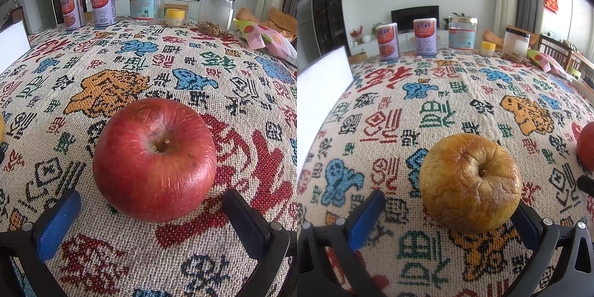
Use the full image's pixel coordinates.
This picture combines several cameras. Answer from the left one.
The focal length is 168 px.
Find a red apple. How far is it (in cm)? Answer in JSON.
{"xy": [155, 158], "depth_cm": 7.3}
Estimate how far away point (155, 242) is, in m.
0.091
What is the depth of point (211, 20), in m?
0.289
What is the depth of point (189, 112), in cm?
9.1
